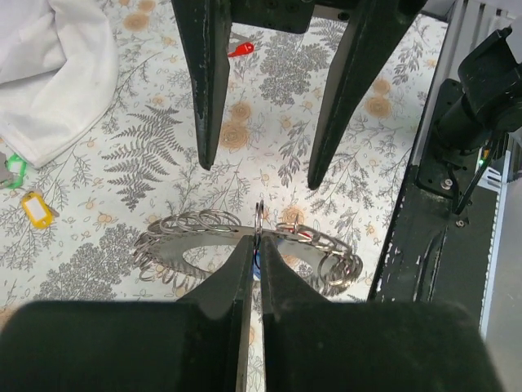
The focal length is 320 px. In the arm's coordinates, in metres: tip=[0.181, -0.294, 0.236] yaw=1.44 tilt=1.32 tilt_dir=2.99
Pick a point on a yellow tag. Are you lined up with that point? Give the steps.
Yellow tag: pixel (37, 210)
Where the gripper would land if lowered straight down: (245, 302)
Error right in the image ≈ -0.253 m
Error up in the image ≈ 0.103 m
Image right, in the arm's axes = (cos(yaw), sin(yaw)) = (cos(1.44), sin(1.44)) = (0.130, 0.991)
Image up, in the arm's axes = (-sin(yaw), cos(yaw)) = (-0.991, 0.130)
Move = error right · image right + error up · image up = -0.253 · (0.130, 0.991) + 0.103 · (-0.991, 0.130) = (-0.135, -0.237) m
New position = tip + move = (0.181, -0.294) + (-0.135, -0.237) = (0.046, -0.531) m
Length of the move = √((-0.135)² + (-0.237)²) = 0.273 m
Lined up (within 0.02 m)? 0.273 ≥ 0.02, so no
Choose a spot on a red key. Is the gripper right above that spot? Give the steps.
Red key: pixel (245, 48)
Where the gripper would land if lowered straight down: (245, 302)
Error right in the image ≈ -0.008 m
Error up in the image ≈ 0.378 m
Image right, in the arm's axes = (cos(yaw), sin(yaw)) = (cos(1.44), sin(1.44)) = (0.130, 0.991)
Image up, in the arm's axes = (-sin(yaw), cos(yaw)) = (-0.991, 0.130)
Move = error right · image right + error up · image up = -0.008 · (0.130, 0.991) + 0.378 · (-0.991, 0.130) = (-0.376, 0.041) m
New position = tip + move = (0.181, -0.294) + (-0.376, 0.041) = (-0.195, -0.253) m
Length of the move = √((-0.376)² + 0.041²) = 0.378 m
Lined up (within 0.02 m)? 0.378 ≥ 0.02, so no
